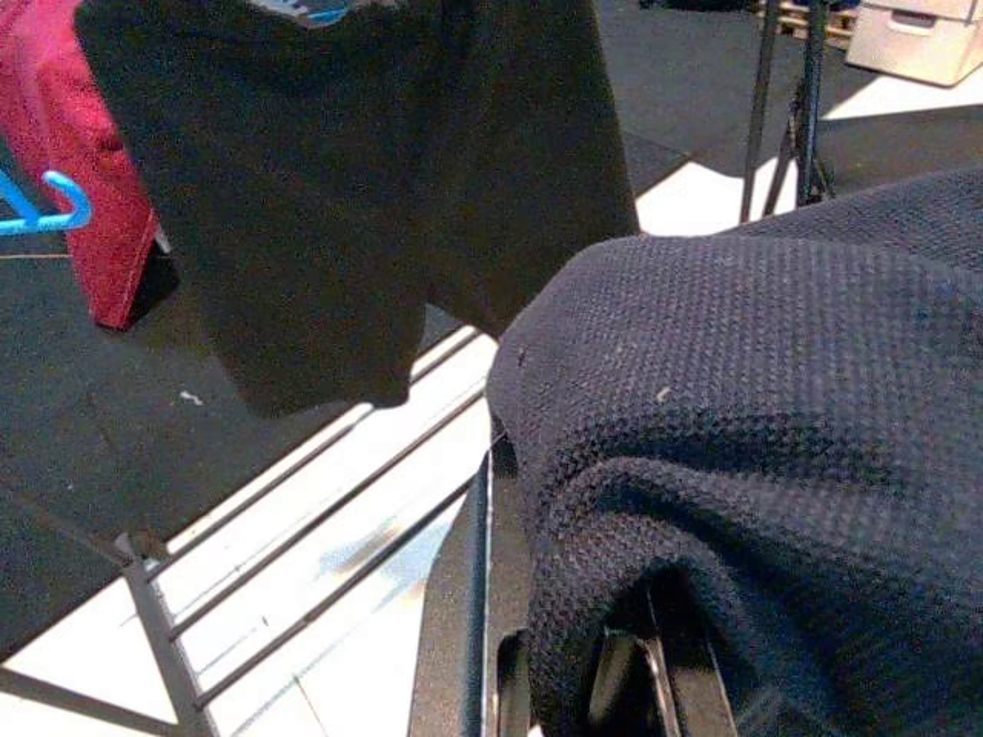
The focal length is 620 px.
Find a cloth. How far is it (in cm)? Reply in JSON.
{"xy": [384, 161], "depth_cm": 47.1}
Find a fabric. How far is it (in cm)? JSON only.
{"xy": [742, 410], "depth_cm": 6.2}
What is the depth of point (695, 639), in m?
0.061
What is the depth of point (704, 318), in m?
0.071
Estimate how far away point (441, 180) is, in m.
0.486
